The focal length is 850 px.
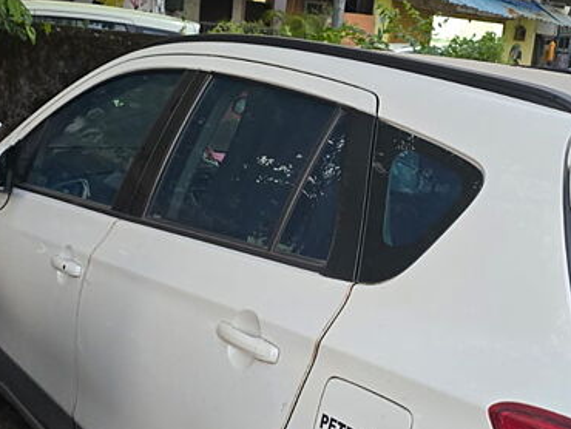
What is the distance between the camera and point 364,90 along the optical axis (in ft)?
6.57

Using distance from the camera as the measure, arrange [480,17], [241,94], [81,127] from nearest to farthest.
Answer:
[241,94], [81,127], [480,17]

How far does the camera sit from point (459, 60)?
95.1 inches

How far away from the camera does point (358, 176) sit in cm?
192

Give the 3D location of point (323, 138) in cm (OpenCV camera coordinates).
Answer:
(9, -18, 208)

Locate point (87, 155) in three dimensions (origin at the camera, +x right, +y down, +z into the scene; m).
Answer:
(-0.72, -0.21, 3.14)

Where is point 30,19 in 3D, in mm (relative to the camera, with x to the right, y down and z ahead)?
(-1738, -1328, 5997)

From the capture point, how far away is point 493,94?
5.81ft

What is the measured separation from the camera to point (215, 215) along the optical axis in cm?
235

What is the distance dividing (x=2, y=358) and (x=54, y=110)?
3.23 ft

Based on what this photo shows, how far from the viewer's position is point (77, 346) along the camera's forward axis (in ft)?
8.99

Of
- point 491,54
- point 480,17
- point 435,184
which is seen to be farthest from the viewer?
point 480,17

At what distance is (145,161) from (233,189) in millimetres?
447

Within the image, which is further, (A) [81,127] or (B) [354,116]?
(A) [81,127]

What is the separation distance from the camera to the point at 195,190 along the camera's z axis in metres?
2.47

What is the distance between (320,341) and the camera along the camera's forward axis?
177 centimetres

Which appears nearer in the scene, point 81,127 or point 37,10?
point 81,127

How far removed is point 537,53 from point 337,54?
27.4 m

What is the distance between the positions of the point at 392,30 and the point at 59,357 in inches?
318

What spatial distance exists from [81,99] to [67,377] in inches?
40.0

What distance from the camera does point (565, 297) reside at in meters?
1.42

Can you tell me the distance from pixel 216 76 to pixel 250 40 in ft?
0.52

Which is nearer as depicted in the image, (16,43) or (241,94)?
(241,94)
